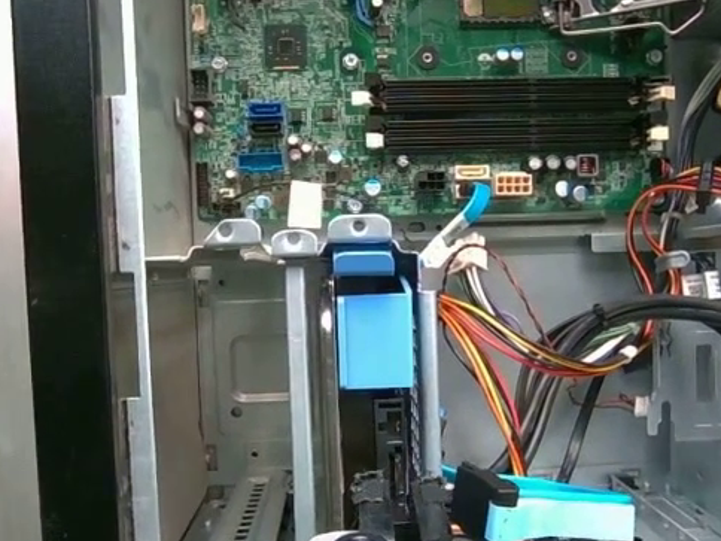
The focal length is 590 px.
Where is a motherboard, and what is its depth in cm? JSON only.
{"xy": [383, 67], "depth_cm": 29.8}
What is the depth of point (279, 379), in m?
0.317
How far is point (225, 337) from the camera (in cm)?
31.5
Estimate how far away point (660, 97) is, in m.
0.287
